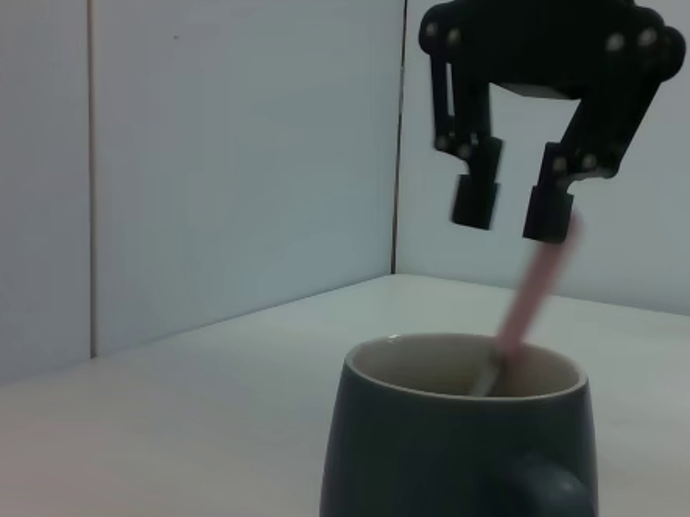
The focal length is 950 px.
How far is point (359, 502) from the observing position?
0.942 ft

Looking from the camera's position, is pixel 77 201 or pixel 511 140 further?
pixel 511 140

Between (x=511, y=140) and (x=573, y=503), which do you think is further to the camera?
(x=511, y=140)

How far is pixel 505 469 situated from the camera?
265 millimetres

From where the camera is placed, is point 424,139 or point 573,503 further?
point 424,139

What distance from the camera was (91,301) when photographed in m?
0.61

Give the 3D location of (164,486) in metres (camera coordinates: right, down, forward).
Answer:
(-0.081, 0.103, 0.430)

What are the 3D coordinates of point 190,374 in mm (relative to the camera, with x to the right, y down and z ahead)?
(-97, 74, 600)

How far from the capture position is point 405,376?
1.109 feet

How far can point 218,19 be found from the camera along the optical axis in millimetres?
686

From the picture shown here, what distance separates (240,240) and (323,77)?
17.3 centimetres

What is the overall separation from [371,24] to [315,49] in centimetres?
9.9

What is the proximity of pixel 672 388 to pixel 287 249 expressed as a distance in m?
0.34

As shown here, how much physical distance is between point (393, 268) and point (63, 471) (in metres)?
0.57

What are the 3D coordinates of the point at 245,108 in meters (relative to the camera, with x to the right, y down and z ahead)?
(-0.077, -0.116, 0.728)

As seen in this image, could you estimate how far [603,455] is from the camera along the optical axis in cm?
48.8

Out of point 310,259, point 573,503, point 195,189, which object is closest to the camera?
point 573,503

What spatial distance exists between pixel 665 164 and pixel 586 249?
4.12 inches

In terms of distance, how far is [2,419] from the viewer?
0.51 m

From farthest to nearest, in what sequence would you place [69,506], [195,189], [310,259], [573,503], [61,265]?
[310,259], [195,189], [61,265], [69,506], [573,503]

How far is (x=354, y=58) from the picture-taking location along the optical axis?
0.86m

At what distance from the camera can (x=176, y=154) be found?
0.66m

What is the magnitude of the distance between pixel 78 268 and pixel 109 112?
101 mm
